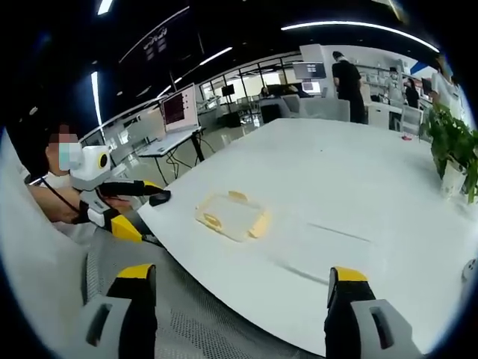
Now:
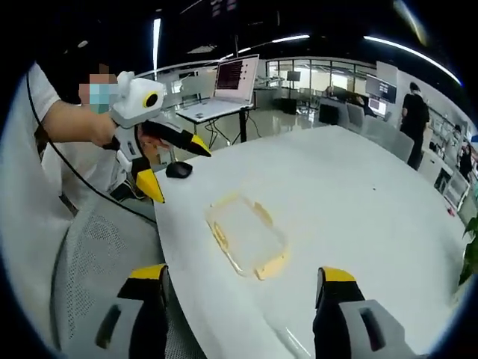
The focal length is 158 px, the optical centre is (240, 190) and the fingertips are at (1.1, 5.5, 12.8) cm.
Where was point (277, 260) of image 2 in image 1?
[261, 219]
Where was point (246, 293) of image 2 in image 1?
[249, 251]
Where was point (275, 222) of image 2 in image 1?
[249, 198]
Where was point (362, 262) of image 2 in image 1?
[333, 199]
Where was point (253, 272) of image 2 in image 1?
[248, 235]
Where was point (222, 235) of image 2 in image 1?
[214, 219]
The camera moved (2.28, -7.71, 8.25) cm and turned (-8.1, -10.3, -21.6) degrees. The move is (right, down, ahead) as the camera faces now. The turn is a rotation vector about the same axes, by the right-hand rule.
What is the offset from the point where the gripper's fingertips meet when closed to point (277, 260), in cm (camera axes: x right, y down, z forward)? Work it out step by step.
Same point in image 1: (261, 219)
Lens distortion: too large to triangulate
Depth ≈ 24.0 cm
Right of the camera ≈ 6.2 cm
Down from the camera ≈ 11.7 cm
Offset = (right, down, depth) - fingertips = (6.2, 11.7, 24.0) - (1.1, 5.5, 12.8) = (5.1, 6.2, 11.2) cm
Between the fingers? no
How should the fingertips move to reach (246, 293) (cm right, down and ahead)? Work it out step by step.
Same point in image 1: (249, 251)
Lens distortion: too large to triangulate
Depth ≈ 20.8 cm
Right of the camera ≈ 0.9 cm
Down from the camera ≈ 16.0 cm
Offset = (right, down, depth) - fingertips = (0.9, 16.0, 20.8) - (1.1, 5.5, 12.8) = (-0.2, 10.5, 8.0) cm
Between the fingers? no
